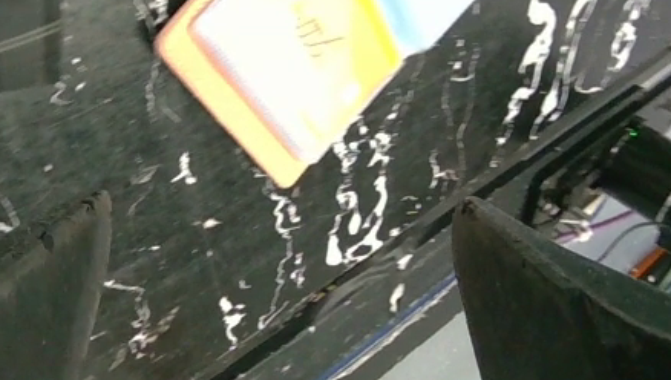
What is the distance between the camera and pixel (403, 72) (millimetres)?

Somewhere near 305 millimetres.

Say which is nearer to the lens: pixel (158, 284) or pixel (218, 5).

Pixel (218, 5).

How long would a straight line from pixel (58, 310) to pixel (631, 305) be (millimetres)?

92 millimetres or so.

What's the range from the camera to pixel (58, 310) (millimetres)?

Depth: 117 millimetres.

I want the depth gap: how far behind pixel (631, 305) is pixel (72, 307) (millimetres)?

By about 36 millimetres.

